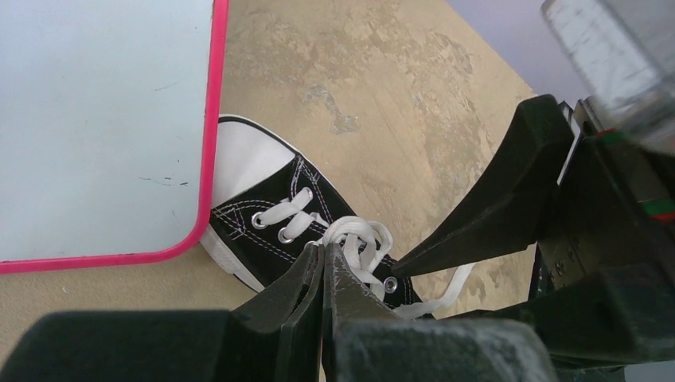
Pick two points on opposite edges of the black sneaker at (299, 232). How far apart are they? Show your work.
Actual size ≈ 8.5 cm
Edge pixels: (251, 287), (336, 191)
Size in pixels = √((336 − 251)² + (287 − 191)²) = 128 px
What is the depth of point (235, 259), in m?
0.188
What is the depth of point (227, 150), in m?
0.195
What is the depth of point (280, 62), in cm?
30.0
